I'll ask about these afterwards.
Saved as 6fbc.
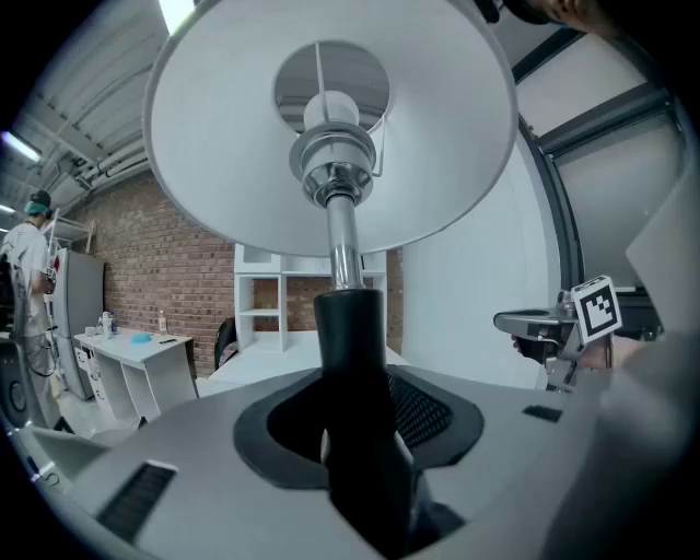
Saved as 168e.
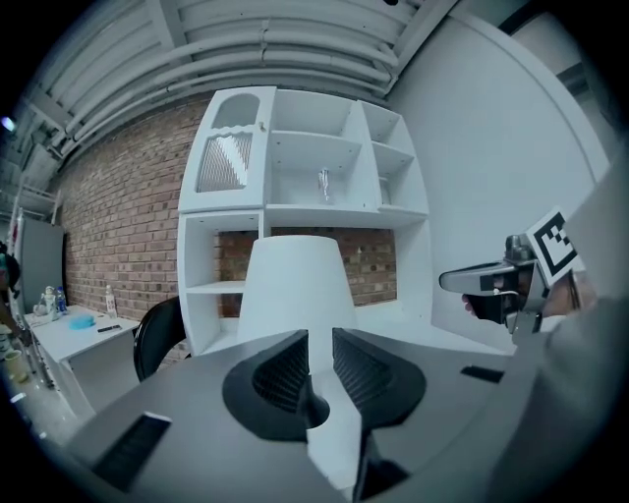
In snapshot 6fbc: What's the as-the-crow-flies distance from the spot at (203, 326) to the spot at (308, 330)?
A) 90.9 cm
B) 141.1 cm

A

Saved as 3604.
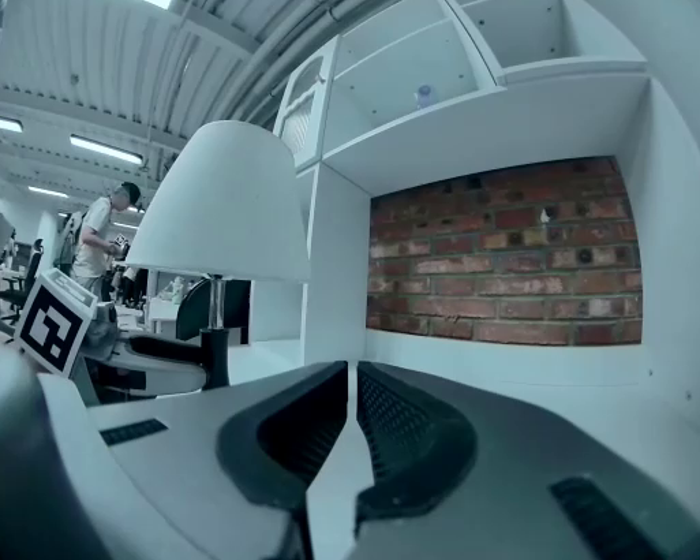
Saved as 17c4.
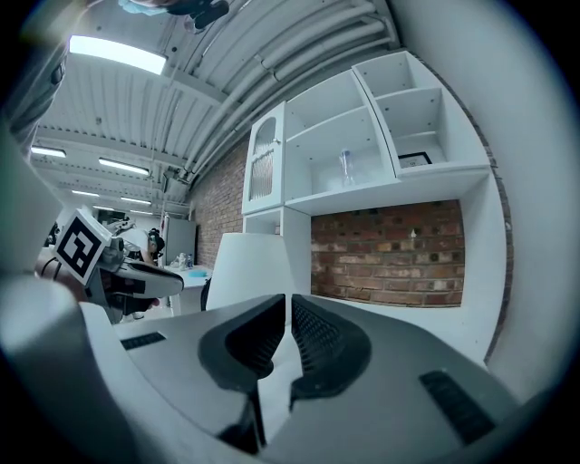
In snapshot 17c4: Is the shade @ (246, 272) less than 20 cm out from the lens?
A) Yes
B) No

B

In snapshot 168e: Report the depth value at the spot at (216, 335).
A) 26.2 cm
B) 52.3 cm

B

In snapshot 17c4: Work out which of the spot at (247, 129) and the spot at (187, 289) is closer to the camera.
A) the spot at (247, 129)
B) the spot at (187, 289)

B

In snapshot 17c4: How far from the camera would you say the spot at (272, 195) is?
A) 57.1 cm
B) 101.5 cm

A

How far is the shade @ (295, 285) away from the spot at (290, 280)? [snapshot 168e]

0.8 cm.

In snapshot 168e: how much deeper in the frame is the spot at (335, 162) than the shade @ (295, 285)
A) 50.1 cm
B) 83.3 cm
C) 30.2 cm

A

